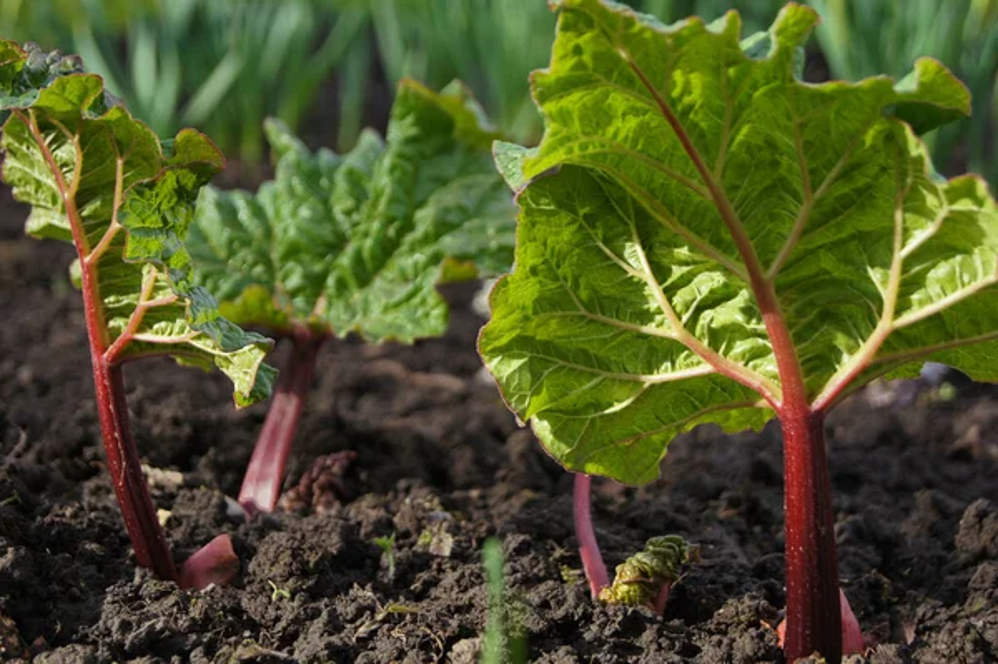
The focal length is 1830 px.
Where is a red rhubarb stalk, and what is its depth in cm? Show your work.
Pixel: (127, 466)
Edges: (83, 290), (160, 576)
Span in pixels = √((160 − 83)² + (576 − 290)²) = 296 px
Actual span ≈ 14.0 cm
Distance = focal length × actual span / span in pixels = 1830 × 14.0 / 296 = 86.6 cm
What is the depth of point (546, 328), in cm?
83.0
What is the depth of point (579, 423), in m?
0.852
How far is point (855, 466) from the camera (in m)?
1.166
